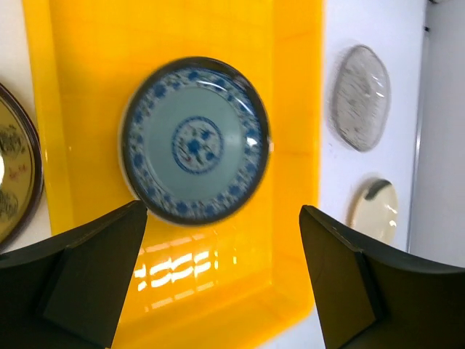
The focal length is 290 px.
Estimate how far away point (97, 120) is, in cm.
22.3
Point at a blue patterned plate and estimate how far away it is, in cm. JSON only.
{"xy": [194, 139], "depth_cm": 26.5}
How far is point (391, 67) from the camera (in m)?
0.496
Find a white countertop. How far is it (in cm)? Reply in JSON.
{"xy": [330, 167], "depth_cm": 42.1}
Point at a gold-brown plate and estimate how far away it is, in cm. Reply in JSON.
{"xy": [14, 167], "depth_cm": 19.2}
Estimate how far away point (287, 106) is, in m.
0.318
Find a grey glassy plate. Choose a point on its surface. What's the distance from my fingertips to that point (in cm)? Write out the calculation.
Where the fingertips would meet: at (220, 209), depth ~ 14.9 cm
Grey glassy plate: at (361, 98), depth ~ 44.3 cm
Forward = object depth - fingertip depth = 44.3 - 14.9 = 29.4 cm
Right of the fingertips ~ 20.7 cm
Down from the fingertips ~ -13.9 cm
Total distance = sqrt(forward**2 + right**2 + down**2) = sqrt(29.4**2 + 20.7**2 + (-13.9)**2) = 38.5 cm
